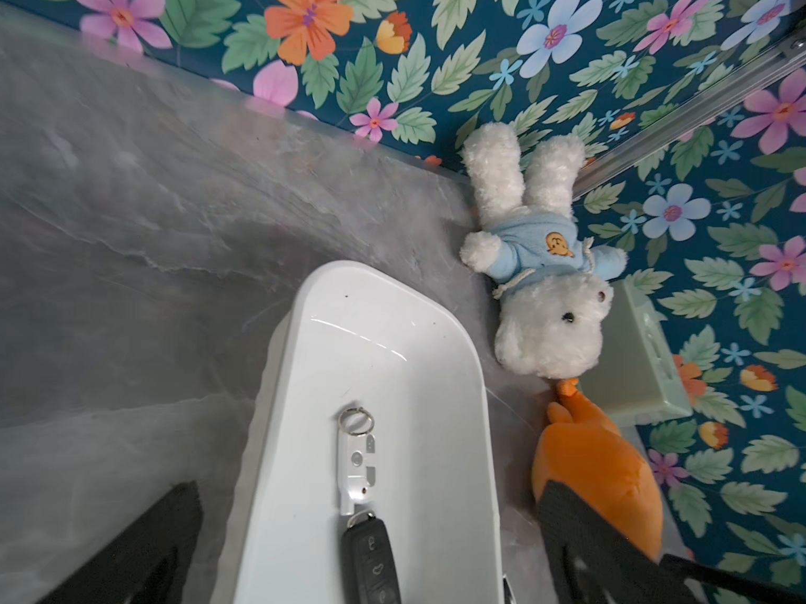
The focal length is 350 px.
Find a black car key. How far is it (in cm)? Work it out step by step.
Position in the image: (370, 585)
Edges: (342, 568), (393, 561)
Apparent size = √((393 − 342)² + (568 − 561)²) = 51 px
Physical size ≈ 3.1 cm
Depth = focal length × physical size / apparent size = 350 × 3.1 / 51 = 21.3 cm
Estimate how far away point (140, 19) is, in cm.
26.1
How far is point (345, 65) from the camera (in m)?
0.349
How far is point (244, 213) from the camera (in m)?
0.266
